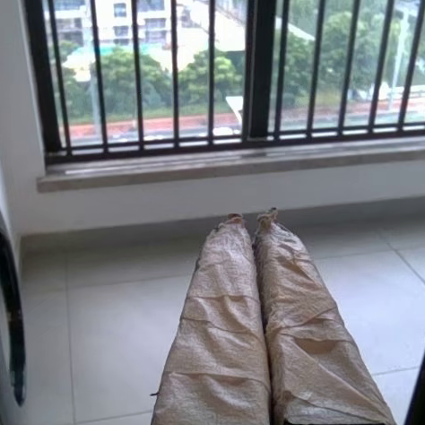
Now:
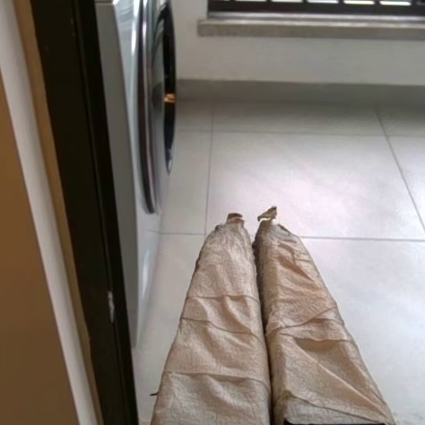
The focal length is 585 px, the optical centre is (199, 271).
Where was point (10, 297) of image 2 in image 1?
out of view
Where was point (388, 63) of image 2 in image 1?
[230, 196]
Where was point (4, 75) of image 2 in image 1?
out of view
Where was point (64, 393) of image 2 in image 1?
out of view
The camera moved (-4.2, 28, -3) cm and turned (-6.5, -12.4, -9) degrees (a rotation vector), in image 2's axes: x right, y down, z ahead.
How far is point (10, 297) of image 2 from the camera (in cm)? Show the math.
In image 1: out of view, so can't triangulate
Estimated depth ≈ 57.9 cm
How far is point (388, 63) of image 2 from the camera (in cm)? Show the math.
In image 1: (230, 196)
Lens distortion: small
Corrected for the turn = (230, 196) rotated by (6.5, 12.4, 9) degrees = (380, 140)
Shift in y = 140 − 63 = 77 px
Pixels from centre = 140 − 271 = -131 px
Depth = (focal length × move down − pixels from centre × move ahead) / shift = (585 × 28 − (-131) × (-3)) / 77 = (16380 − 393) / 77 = 15987 / 77 = 207.6 cm
